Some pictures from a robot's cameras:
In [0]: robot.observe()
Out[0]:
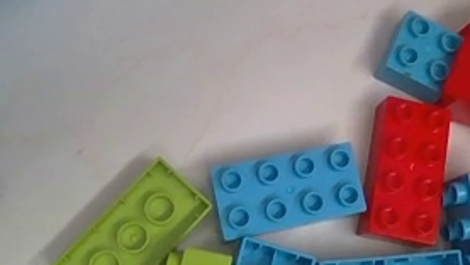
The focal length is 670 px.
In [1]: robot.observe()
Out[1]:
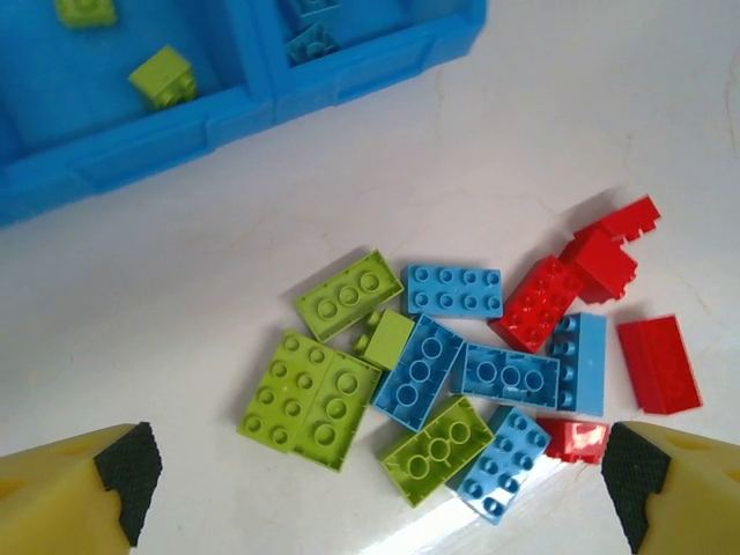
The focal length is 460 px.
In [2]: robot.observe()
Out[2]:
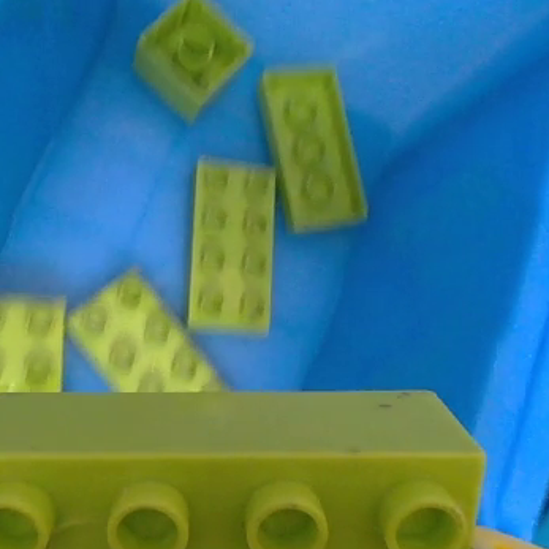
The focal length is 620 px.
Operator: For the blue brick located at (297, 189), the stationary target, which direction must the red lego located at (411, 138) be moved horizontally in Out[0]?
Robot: Left
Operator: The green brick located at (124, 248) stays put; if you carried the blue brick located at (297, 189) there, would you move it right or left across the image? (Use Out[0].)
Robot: Left
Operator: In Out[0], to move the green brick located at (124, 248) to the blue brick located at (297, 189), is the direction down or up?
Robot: Up
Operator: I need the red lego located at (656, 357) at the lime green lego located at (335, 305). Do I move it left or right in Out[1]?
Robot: Left
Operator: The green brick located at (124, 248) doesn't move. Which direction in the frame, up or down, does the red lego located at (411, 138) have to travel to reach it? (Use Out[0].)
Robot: Down
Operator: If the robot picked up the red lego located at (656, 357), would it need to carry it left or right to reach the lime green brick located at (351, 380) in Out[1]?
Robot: Left
